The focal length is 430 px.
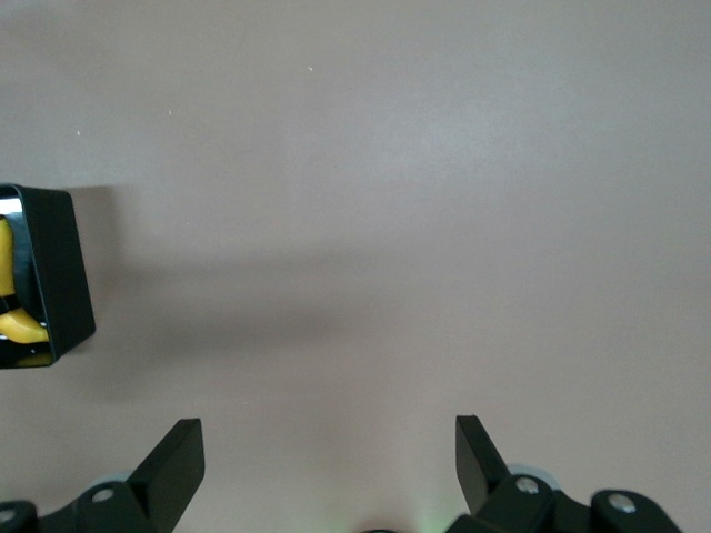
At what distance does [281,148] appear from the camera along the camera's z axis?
0.60 meters

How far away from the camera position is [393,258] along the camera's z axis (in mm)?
626

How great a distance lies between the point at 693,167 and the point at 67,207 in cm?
87.9

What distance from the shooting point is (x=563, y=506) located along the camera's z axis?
102 mm

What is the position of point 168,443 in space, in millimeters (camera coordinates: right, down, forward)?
(-59, 55, 133)

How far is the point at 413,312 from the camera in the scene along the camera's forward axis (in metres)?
0.64

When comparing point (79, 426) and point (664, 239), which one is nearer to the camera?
point (664, 239)

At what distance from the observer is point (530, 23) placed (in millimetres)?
560

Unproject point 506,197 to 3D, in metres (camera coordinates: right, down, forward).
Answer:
(0.208, -0.100, 0.603)

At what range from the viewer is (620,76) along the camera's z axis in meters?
0.57

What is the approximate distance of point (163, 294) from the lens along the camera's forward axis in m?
0.65

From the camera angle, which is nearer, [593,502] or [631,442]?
[593,502]

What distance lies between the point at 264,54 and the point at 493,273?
0.44 metres

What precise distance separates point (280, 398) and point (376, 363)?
6.36 inches

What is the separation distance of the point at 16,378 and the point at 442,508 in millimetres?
725

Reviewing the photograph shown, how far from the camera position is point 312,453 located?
691mm

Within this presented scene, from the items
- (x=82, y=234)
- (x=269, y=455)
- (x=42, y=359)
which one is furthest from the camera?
(x=269, y=455)
